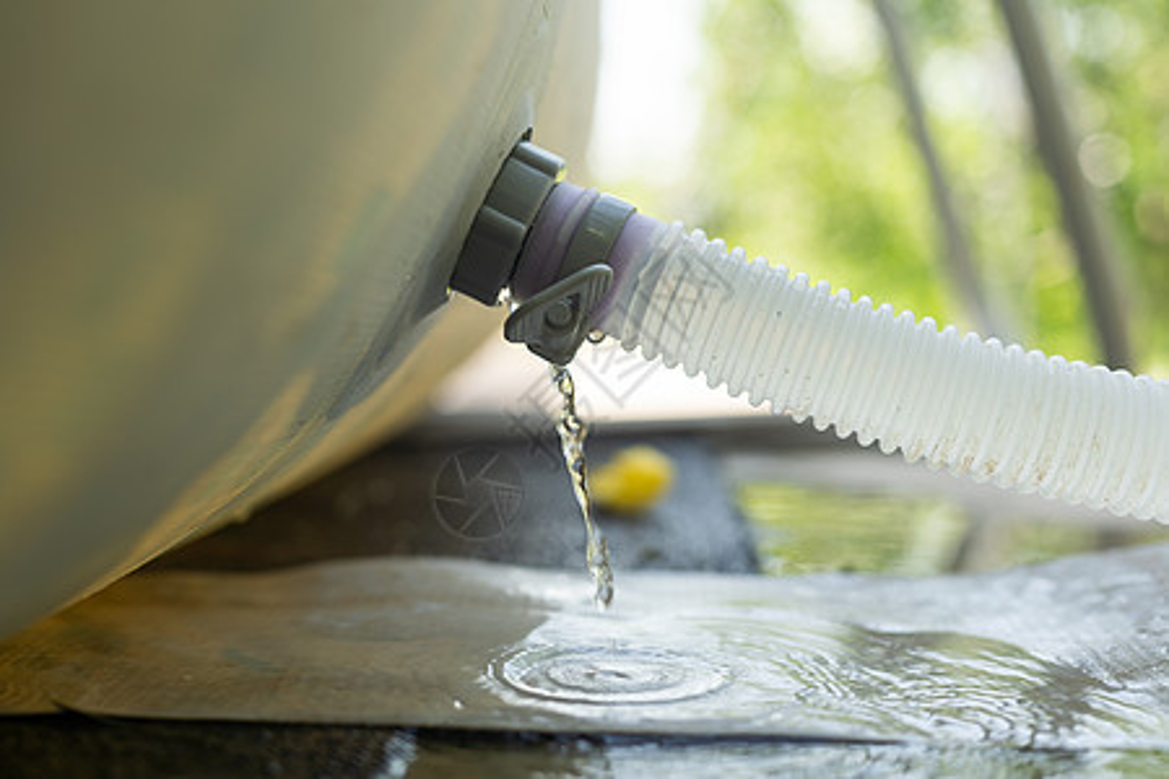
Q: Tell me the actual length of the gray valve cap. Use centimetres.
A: Roughly 5.4 cm.
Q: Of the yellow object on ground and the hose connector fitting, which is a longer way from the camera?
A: The yellow object on ground.
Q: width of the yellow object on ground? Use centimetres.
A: Roughly 4.3 cm.
